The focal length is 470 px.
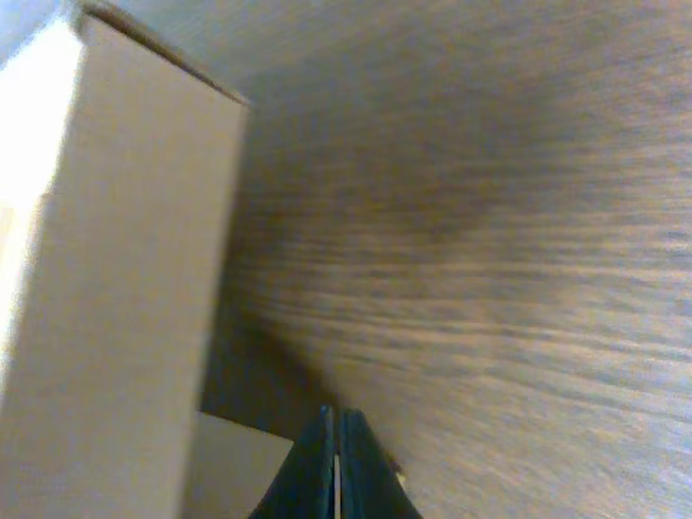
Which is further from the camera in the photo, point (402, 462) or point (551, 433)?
point (402, 462)

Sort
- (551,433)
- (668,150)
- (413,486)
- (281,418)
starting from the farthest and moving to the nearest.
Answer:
(281,418)
(413,486)
(551,433)
(668,150)

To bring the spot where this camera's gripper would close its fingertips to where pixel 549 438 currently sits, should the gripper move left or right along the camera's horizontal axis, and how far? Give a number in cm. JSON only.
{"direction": "right", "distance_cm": 5.7}

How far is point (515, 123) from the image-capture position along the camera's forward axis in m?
0.117

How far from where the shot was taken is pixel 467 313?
0.136m

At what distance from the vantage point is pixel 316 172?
161mm

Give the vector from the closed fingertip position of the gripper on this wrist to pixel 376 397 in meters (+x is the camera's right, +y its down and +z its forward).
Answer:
(0.013, 0.014, 0.071)

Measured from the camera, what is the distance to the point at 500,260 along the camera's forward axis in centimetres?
12.6

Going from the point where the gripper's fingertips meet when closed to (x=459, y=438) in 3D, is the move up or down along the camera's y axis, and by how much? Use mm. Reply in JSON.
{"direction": "down", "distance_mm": 22}

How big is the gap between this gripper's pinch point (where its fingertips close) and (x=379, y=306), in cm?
6.5

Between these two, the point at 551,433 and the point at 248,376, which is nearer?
the point at 551,433

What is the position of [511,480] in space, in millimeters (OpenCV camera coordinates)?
(49, 65, 139)

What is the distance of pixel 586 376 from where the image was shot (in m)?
0.119

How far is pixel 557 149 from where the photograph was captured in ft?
0.367

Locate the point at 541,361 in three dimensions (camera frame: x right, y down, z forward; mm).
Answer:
(52, 27, 125)

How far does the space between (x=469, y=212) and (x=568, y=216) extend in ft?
0.084

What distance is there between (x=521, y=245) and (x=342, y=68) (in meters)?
0.077

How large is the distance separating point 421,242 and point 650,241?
5.8 cm

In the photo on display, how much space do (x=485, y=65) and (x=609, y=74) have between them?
2.9 cm

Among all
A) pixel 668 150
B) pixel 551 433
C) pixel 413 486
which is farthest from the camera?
pixel 413 486

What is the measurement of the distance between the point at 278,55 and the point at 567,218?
0.109m

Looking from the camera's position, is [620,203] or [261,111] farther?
[261,111]

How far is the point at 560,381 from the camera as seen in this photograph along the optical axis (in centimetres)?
12.3

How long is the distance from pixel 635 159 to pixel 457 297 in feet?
0.187

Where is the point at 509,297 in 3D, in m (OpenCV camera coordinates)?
(0.044, 0.010, 0.127)

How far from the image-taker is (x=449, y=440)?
0.149 m

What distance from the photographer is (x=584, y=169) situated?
0.109 meters
